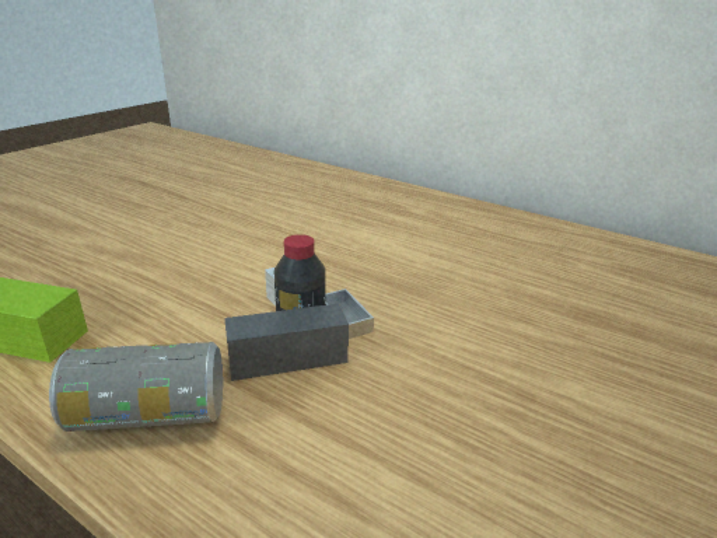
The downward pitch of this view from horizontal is 29 degrees.
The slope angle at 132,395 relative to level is 63 degrees.
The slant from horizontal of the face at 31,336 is 90 degrees.
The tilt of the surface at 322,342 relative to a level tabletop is 90 degrees.
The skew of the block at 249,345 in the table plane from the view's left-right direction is 16 degrees.
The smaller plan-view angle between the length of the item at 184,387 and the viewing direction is 82 degrees.
